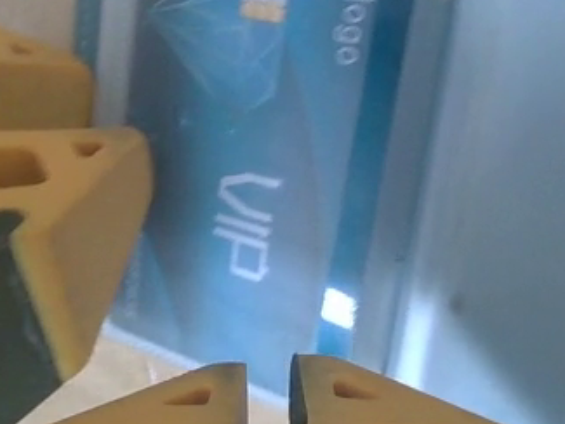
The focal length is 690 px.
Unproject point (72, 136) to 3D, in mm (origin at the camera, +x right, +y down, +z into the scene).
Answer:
(-37, -13, 119)

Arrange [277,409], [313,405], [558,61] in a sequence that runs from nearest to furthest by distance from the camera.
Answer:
[313,405] → [558,61] → [277,409]

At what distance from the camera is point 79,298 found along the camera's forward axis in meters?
0.109

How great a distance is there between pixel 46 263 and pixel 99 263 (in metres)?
0.017

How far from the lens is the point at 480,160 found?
0.386ft

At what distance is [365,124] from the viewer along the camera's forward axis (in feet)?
0.378

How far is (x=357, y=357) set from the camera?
0.425 ft

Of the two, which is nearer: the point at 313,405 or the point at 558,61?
the point at 313,405

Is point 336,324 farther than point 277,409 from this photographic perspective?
No

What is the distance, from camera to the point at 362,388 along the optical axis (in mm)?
85

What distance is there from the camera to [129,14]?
0.132 m

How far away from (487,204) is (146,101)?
6.7 centimetres

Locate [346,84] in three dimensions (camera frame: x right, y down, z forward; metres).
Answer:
(0.011, -0.022, 0.114)

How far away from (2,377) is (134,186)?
39 mm

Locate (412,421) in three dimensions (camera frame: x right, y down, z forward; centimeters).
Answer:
(1.4, 2.2, 7.6)

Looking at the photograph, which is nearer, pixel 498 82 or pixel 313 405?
pixel 313 405

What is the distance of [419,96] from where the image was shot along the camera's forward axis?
4.41 inches

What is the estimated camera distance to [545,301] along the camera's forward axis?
4.59 inches

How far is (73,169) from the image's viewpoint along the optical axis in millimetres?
111

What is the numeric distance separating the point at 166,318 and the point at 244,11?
65mm

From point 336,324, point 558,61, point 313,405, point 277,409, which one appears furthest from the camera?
point 277,409

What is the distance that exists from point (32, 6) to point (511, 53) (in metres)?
0.108

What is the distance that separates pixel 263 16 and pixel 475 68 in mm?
38
